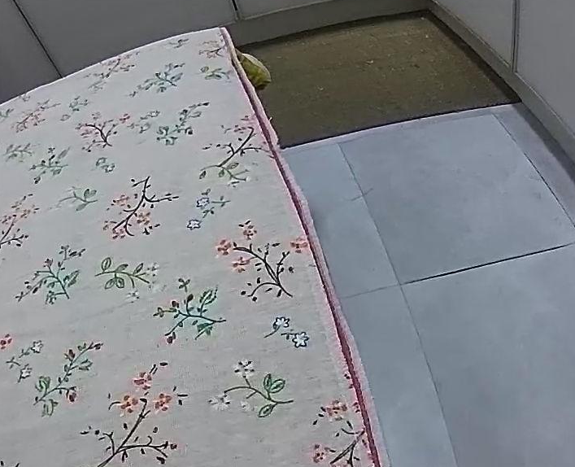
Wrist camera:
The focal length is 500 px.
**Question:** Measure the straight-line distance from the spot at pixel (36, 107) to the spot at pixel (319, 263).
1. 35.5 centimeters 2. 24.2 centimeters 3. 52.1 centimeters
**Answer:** 1

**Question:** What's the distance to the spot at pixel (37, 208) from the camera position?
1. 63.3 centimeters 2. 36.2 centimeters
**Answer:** 2

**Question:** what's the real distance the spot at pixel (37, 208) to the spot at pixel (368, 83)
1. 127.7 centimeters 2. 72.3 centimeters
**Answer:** 2

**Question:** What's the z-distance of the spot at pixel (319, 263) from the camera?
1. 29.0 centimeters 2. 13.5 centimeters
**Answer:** 1

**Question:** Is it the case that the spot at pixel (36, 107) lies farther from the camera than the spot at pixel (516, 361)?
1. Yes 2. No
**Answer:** 2

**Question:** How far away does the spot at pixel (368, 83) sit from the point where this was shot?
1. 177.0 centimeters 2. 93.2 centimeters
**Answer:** 2

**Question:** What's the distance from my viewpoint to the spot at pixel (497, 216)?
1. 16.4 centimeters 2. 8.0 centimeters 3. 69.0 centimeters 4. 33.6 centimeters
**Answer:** 3

